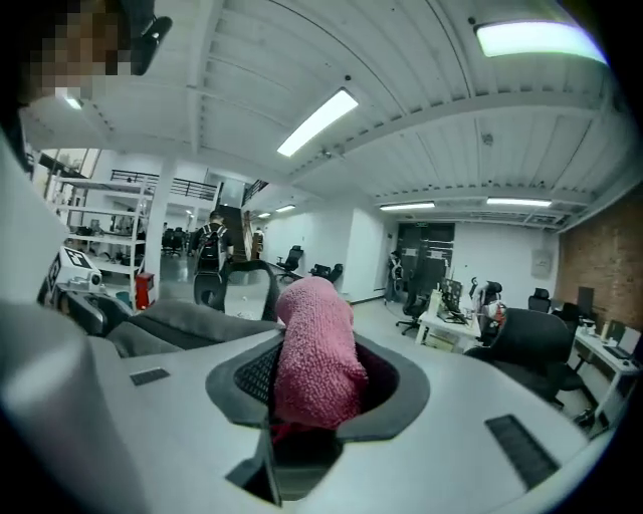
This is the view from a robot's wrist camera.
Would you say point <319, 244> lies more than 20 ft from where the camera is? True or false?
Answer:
false
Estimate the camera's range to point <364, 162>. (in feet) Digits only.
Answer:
7.9
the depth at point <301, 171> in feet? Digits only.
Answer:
9.5
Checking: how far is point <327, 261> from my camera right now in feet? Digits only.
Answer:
13.0
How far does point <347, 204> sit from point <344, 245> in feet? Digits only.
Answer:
3.4
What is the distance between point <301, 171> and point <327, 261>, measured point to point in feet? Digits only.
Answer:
7.4
